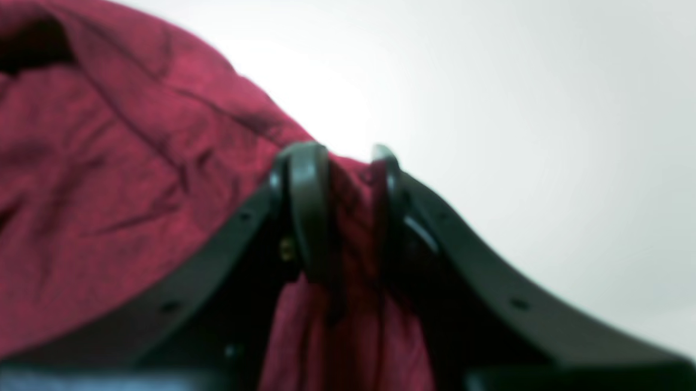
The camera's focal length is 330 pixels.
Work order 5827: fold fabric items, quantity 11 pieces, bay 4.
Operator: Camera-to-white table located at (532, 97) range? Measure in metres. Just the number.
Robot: 0.136
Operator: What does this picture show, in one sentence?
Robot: It shows a robot gripper's dark fingers at the edge of a wrinkled, deep red cloth on a whitish surface.
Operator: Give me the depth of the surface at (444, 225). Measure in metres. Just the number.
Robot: 0.079
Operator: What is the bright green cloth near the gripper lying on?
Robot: The cloth is dark red, not green, and it lies on a pale, whitish surface.
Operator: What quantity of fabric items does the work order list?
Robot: 11 pieces
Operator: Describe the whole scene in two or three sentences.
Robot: A crumpled piece of dark red fabric lies on a plain, pale surface. Two dark gripper fingers reach in from the bottom of the view and meet over the edge of the cloth. The image is somewhat blurry, and the upper right is empty.
